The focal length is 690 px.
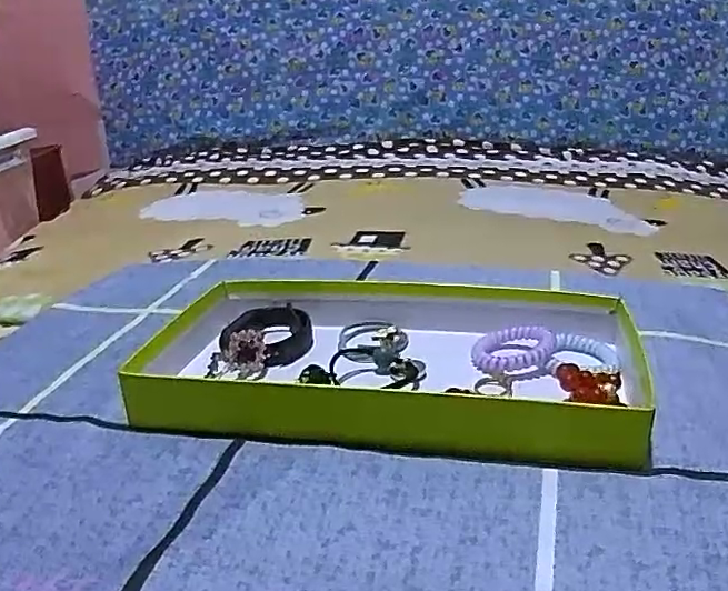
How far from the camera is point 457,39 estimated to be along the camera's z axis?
147.5 cm

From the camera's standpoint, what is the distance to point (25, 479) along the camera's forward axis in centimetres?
31.8

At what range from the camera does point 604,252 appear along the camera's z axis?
0.864 meters

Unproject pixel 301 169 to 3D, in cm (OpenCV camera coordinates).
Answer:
(-12.8, -26.5, 140.7)

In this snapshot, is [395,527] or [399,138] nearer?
[395,527]

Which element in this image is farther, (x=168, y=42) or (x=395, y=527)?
(x=168, y=42)

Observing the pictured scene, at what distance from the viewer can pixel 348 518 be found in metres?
0.281

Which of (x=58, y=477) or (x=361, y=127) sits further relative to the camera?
(x=361, y=127)

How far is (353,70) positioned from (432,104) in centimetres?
19.6

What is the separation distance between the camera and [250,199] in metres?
1.214

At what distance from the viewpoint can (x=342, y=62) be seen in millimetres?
1530

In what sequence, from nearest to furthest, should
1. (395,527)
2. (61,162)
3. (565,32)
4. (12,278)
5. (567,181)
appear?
(395,527) → (12,278) → (567,181) → (565,32) → (61,162)

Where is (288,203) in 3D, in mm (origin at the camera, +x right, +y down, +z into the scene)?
(-127, -158, 1154)

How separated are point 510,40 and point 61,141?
113.2cm

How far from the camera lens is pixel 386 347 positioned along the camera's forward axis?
41.9cm

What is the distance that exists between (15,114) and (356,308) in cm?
158.6

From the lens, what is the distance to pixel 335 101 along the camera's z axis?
1.567 meters

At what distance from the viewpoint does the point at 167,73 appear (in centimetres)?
158.9

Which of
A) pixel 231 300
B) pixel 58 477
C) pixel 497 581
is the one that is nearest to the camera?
pixel 497 581

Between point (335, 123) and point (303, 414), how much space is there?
133.8cm

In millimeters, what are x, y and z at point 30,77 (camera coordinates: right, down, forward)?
(-867, -622, 1607)

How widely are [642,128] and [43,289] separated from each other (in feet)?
4.243

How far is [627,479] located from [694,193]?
1.137 meters
